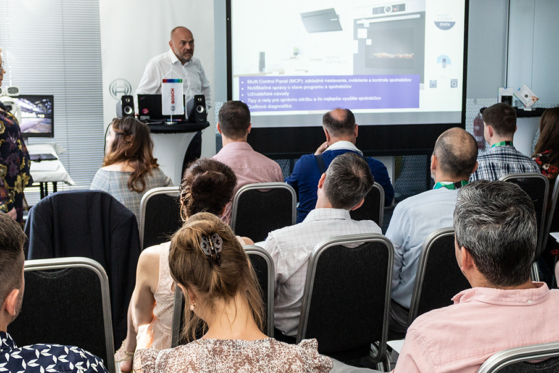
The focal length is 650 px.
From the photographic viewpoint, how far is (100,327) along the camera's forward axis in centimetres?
210

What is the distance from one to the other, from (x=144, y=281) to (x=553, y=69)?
7223 mm

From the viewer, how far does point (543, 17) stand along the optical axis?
8110 mm

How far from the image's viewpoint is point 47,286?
1998 mm

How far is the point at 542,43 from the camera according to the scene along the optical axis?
8201 mm

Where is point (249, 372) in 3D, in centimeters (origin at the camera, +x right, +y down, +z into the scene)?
(-6, 39, 142)

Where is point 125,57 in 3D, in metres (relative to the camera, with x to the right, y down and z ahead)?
(-1.69, -1.42, 7.25)

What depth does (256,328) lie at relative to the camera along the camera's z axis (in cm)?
156

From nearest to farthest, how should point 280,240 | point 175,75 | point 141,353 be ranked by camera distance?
point 141,353, point 280,240, point 175,75

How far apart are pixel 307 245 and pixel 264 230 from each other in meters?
1.06

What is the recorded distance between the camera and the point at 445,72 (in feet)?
24.3

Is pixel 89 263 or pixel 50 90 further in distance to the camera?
pixel 50 90

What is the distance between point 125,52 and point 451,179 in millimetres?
5106

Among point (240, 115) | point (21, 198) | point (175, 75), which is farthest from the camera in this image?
point (175, 75)

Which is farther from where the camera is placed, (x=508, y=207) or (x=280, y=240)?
(x=280, y=240)

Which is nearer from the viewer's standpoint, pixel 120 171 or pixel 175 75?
pixel 120 171

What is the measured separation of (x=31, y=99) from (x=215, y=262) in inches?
201

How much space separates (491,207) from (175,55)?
556cm

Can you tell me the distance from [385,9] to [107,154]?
184 inches

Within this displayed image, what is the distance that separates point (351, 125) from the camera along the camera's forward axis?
13.7 ft

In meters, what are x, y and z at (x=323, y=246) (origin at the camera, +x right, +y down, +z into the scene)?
(0.15, 0.20, 2.21)

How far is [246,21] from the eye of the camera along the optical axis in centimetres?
687

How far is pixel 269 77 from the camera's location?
7019 mm
